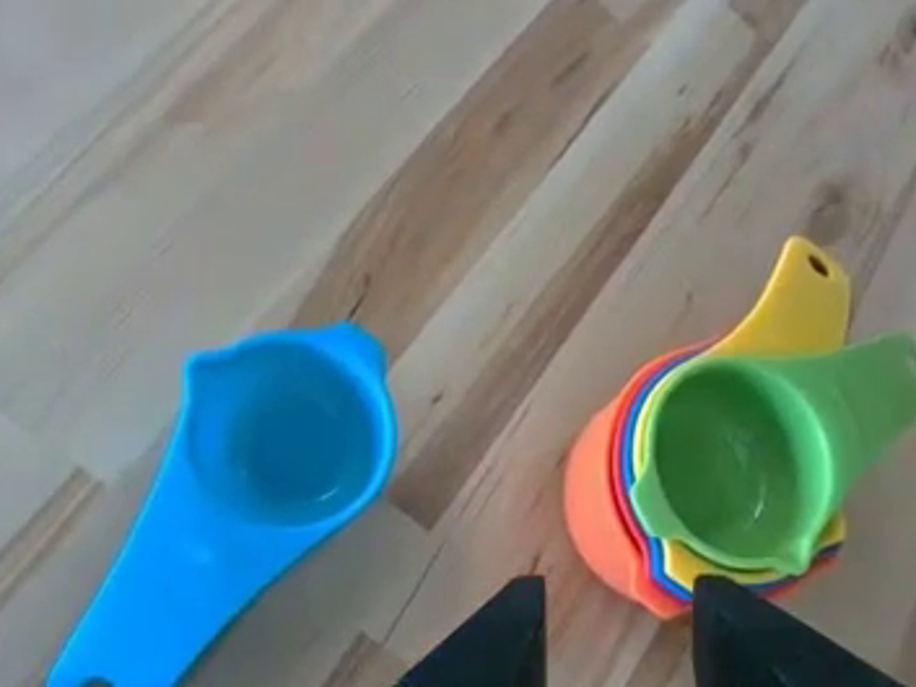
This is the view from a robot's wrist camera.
Prompt: Suppose a fan blew on the green measuring cup near 769,429 from the side that faces away from the centre of the picture. Which way would it get pushed, right or left?
Response: Left.

Prompt: From the camera's angle, does the green measuring cup near 769,429 head right if it's pushed at the blue cup near 273,473?
Response: No.

Prompt: With the camera's leftward direction counted as positive, is the sideways correction the gripper needs to line up with the blue cup near 273,473 positive or negative?
Response: Positive.

